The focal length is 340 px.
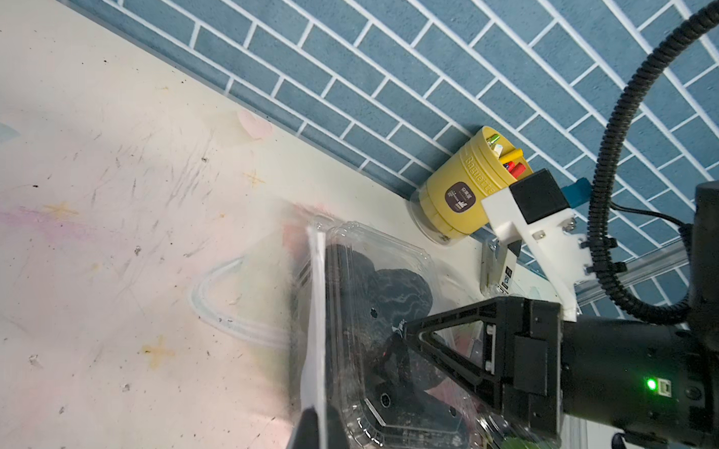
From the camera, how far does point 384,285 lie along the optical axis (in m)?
0.316

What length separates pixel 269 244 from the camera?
36.9cm

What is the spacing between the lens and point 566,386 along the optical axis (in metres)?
0.186

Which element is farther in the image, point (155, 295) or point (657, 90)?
point (657, 90)

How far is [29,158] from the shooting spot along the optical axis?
254 mm

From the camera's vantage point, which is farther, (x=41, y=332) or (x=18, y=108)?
(x=18, y=108)

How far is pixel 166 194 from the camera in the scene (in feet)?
1.044

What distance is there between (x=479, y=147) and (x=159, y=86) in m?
0.435

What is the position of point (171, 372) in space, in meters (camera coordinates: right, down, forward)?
(-0.146, 0.107, 0.248)

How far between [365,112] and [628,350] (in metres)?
0.418

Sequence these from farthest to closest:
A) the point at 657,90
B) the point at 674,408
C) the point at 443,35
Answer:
the point at 657,90 > the point at 443,35 > the point at 674,408

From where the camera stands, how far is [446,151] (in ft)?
1.896

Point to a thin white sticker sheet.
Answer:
(318,314)

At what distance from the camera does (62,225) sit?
24.6 cm

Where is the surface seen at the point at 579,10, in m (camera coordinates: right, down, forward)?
(0.259, -0.240, 0.439)

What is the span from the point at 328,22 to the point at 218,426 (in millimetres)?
424

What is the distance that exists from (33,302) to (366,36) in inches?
16.87

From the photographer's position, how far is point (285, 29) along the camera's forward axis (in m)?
0.421
